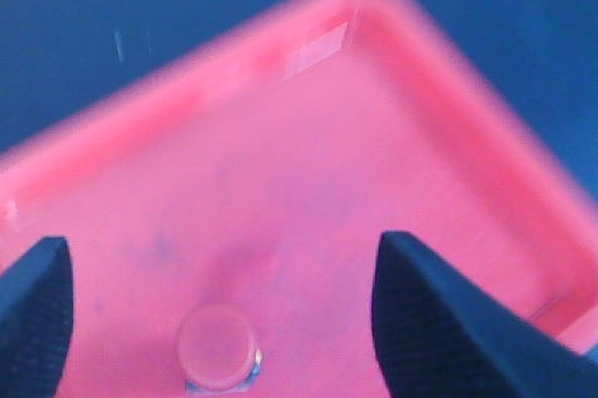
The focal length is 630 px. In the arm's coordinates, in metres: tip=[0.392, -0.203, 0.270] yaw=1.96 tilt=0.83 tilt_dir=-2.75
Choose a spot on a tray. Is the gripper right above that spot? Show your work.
Tray: at (444, 161)
Where the gripper would land: (218, 367)
Offset right in the picture ≈ 0.151 m
Offset up in the picture ≈ 0.135 m
Picture right, in the arm's axes = (cos(yaw), sin(yaw)) = (cos(1.96), sin(1.96)) = (-0.379, 0.925)
Picture up, in the arm's axes = (-sin(yaw), cos(yaw)) = (-0.925, -0.379)
Move = offset right × picture right + offset up × picture up = 0.151 × (-0.379, 0.925) + 0.135 × (-0.925, -0.379) = (-0.182, 0.089) m
Goal = tip + move = (0.392, -0.203) + (-0.182, 0.089) = (0.210, -0.114) m
Length of the move = √((-0.182)² + 0.089²) = 0.203 m
Lined up (within 0.02 m)? 0.203 ≥ 0.02, so no
